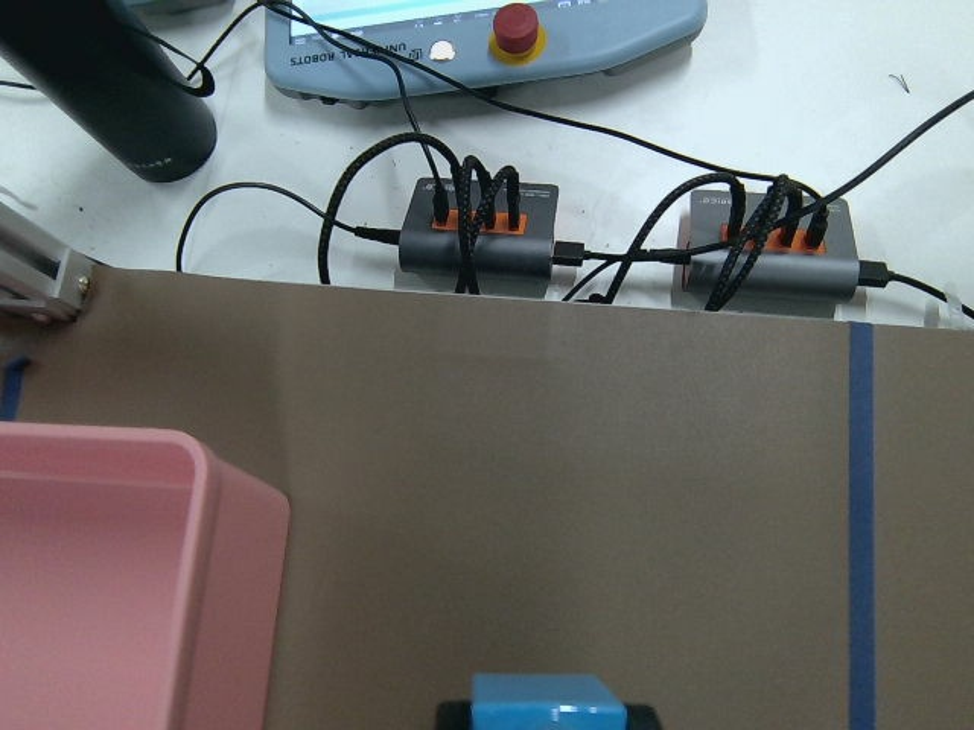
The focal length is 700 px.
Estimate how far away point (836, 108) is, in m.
0.464
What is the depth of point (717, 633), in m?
0.289
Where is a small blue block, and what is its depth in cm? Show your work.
Position in the image: (509, 700)
Opposite edges: (472, 701), (620, 701)
Size in pixels = 620 - 472 = 148 px
Physical size ≈ 3.3 cm
Distance = focal length · physical size / size in pixels = 700 · 3.3 / 148 = 15.6 cm
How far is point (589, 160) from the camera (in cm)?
47.1
